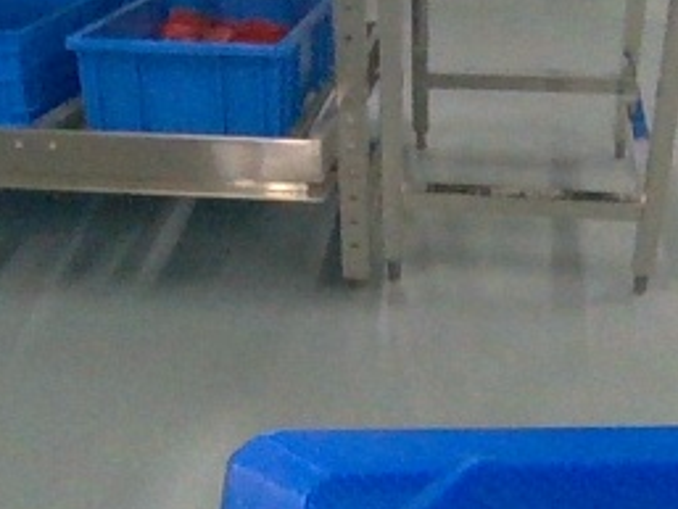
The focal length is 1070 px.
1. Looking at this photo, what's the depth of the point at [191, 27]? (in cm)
Approximately 206.2 centimetres.
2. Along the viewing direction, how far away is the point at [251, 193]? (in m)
Approximately 1.752 metres.
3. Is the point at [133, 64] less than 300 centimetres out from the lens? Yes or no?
Yes.
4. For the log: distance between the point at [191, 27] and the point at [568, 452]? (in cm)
About 206.1 centimetres apart.
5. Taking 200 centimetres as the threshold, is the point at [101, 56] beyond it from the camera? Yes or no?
No.
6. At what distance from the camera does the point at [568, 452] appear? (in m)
I'd say 0.069 metres.
